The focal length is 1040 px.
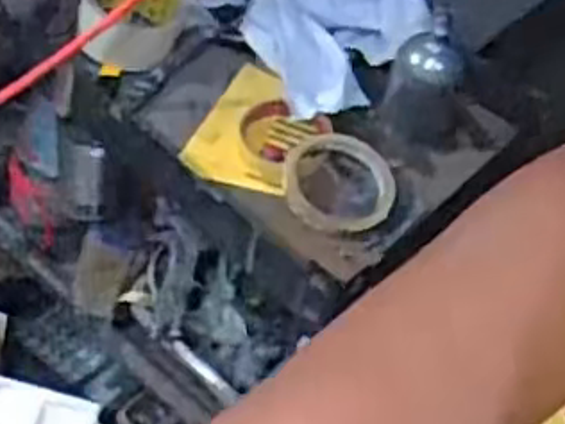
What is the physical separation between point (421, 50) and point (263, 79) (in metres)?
0.160

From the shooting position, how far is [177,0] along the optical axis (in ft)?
3.180

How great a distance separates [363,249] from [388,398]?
1.706ft

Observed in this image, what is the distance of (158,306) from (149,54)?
23.7 centimetres

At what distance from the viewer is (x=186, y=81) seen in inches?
37.29

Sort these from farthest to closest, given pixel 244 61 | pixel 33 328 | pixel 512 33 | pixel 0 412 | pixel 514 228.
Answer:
pixel 33 328 > pixel 0 412 > pixel 244 61 > pixel 512 33 > pixel 514 228

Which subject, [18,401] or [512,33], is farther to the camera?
[18,401]

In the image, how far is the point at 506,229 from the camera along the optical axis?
0.407 meters

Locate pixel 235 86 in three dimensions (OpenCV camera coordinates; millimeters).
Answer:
(-43, -114, 945)

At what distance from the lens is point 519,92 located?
91.3 cm

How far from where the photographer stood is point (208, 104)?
0.962 m

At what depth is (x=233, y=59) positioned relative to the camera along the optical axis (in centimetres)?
97.5

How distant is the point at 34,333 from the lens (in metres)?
1.459

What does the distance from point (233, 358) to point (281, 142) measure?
238 millimetres

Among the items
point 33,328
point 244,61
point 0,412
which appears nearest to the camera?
point 244,61

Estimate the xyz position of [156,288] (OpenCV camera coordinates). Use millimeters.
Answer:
(-124, 75, 1031)

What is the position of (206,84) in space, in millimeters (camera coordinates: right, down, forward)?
(-70, -118, 960)

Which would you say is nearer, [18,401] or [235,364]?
[235,364]

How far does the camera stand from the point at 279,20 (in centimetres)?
98.1

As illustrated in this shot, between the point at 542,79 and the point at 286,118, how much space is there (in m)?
0.225

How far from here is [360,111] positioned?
0.937 metres

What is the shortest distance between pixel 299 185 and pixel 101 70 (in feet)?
0.744

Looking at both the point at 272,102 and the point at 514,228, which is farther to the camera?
the point at 272,102
